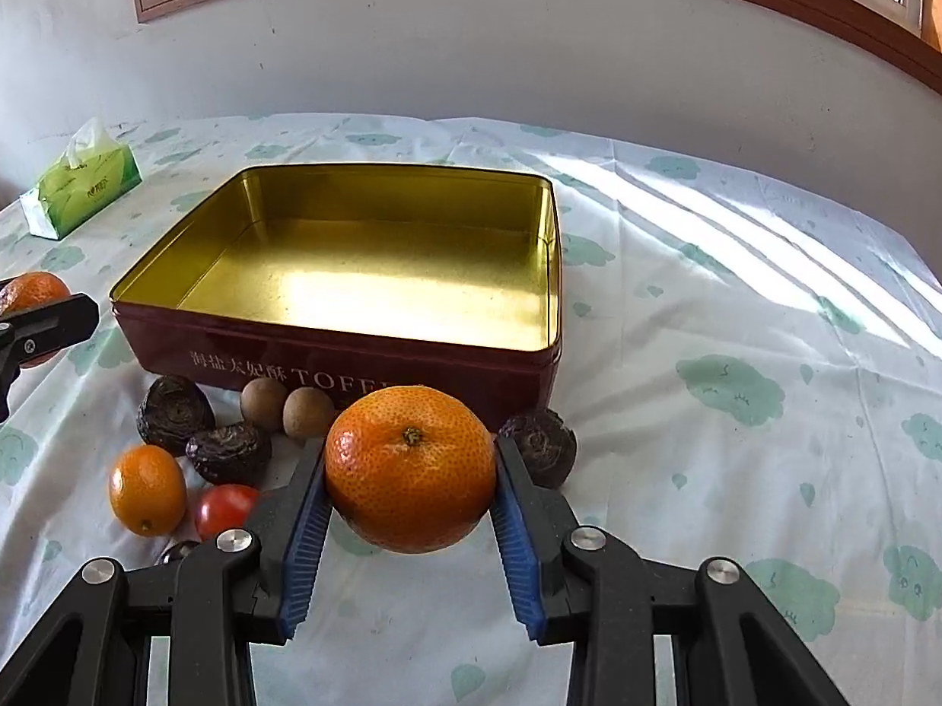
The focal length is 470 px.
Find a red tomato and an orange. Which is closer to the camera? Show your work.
Red tomato: at (224, 506), depth ≈ 15.6 cm
Orange: at (411, 475), depth ≈ 9.5 cm
Depths: 9.5 < 15.6
Closer: orange
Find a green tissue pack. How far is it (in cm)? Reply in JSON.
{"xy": [98, 170], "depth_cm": 42.0}
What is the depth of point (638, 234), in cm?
33.0
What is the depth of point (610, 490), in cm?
17.8
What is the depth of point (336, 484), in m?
0.100
